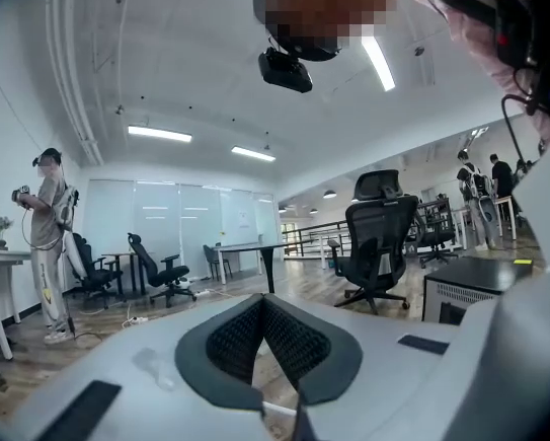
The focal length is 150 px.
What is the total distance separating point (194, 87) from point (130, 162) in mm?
2272

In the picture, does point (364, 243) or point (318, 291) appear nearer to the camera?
point (364, 243)

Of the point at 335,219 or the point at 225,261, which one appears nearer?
the point at 225,261

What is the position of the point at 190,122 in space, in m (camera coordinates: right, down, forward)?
(-1.873, -2.256, 2.812)

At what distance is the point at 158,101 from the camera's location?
2.197 meters

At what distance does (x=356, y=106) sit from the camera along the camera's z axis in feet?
10.591

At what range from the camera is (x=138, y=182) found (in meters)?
2.679

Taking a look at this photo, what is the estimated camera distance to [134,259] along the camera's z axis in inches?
90.37

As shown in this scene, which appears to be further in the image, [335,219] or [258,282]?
[335,219]

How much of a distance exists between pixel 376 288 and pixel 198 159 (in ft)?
15.109

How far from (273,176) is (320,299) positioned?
480.4cm

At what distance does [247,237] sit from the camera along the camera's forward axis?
4.486m

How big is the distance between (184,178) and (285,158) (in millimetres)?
3385

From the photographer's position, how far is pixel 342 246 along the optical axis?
3.905 m

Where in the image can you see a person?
[49,235]

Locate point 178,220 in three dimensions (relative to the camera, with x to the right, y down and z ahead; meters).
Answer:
(-2.278, 0.004, 3.225)

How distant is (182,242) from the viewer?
10.501ft

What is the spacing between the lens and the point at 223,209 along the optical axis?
410.2cm
